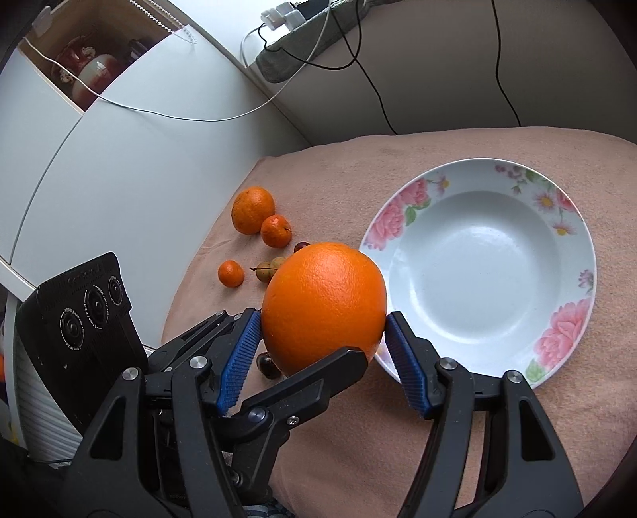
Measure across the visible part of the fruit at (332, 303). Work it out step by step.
True span ≈ 6.0 cm
Opposite edges: (261, 317), (385, 293)
Span in pixels = sqrt((385 - 261)^2 + (317 - 293)^2) = 126 px
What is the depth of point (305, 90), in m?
0.44
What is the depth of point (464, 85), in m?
0.26
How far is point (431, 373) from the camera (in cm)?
7.0
